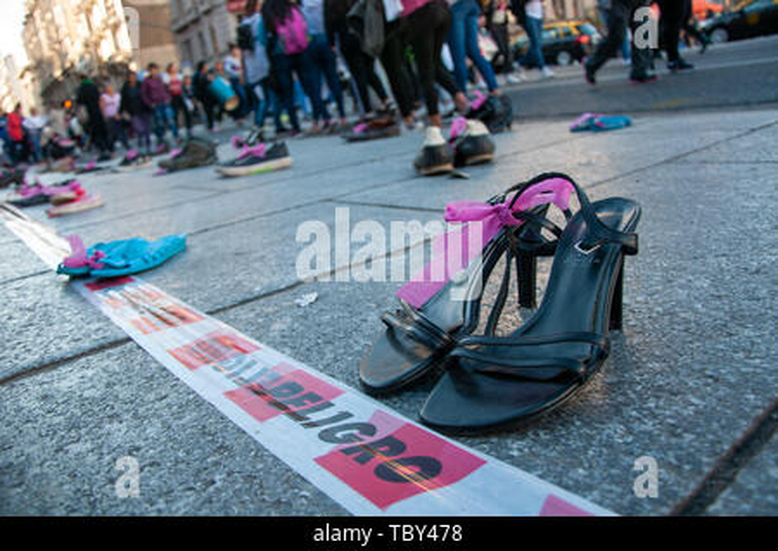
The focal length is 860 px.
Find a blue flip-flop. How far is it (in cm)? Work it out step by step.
Pixel: (120, 256)
Edge pixels: (57, 266), (185, 247)
Apparent span = sqrt((185 - 57)^2 + (266 - 247)^2) = 129 px
Physical span: about 20.4 cm
Depth = focal length * physical span / apparent span = 860 * 20.4 / 129 = 136.0 cm
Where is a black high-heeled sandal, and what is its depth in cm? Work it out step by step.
Pixel: (548, 332)
Edge pixels: (465, 429), (638, 208)
Apparent span = sqrt((638 - 465)^2 + (429 - 208)^2) = 281 px
Physical span: about 25.2 cm
Depth = focal length * physical span / apparent span = 860 * 25.2 / 281 = 77.1 cm
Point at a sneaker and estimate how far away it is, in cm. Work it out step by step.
Pixel: (258, 159)
Edge pixels: (216, 170), (287, 152)
Apparent span = sqrt((287 - 216)^2 + (170 - 152)^2) = 73 px
Physical span: about 21.6 cm
Depth = focal length * physical span / apparent span = 860 * 21.6 / 73 = 254.5 cm
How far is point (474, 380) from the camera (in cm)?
77.3
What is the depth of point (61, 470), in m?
0.776
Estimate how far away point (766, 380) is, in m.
0.760
